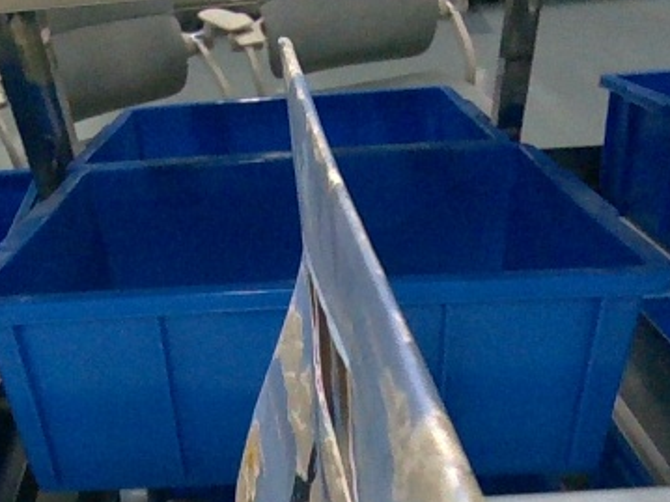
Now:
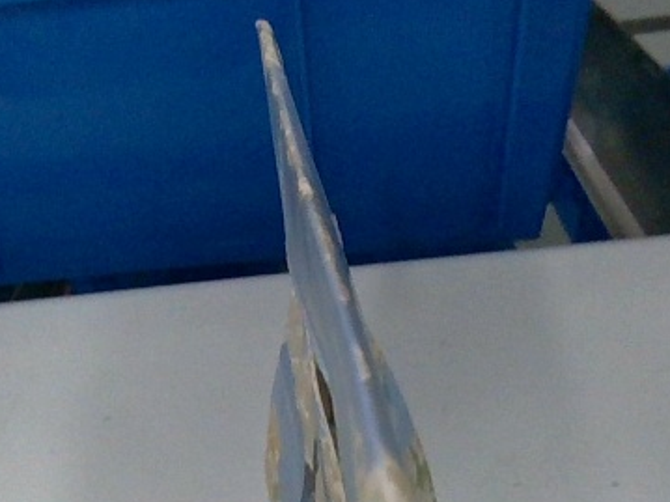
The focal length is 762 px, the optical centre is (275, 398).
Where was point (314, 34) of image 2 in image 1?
[455, 335]
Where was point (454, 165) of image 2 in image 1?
[539, 419]
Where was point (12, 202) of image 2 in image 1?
[212, 427]
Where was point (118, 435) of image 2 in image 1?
out of view
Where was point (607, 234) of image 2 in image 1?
[638, 462]
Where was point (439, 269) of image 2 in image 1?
out of view
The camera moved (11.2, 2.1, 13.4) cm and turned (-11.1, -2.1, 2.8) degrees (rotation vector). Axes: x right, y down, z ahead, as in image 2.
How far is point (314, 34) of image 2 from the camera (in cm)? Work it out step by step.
Match in image 1: (455, 335)
Lens distortion: small
With the camera's turn undone = (455, 335) rotated by (11.1, 2.1, -2.8) degrees = (485, 171)
Parallax in x = 485 - 314 = 171 px
Pixels from centre = 485 - 275 = 210 px
Depth = (focal length * move right - pixels from centre * move ahead) / parallax = (762 * 11.2 - 210 * 13.4) / 171 = (8534.4 - 2814) / 171 = 5720.4 / 171 = 33.5 cm
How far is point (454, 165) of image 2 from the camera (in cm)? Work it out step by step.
Match in image 1: (539, 419)
Lens distortion: small
With the camera's turn undone = (539, 419) rotated by (11.1, 2.1, -2.8) degrees = (572, 255)
Parallax in x = 572 - 454 = 118 px
Pixels from centre = 572 - 275 = 297 px
Depth = (focal length * move right - pixels from centre * move ahead) / parallax = (762 * 11.2 - 297 * 13.4) / 118 = (8534.4 - 3979.8) / 118 = 4554.6 / 118 = 38.6 cm
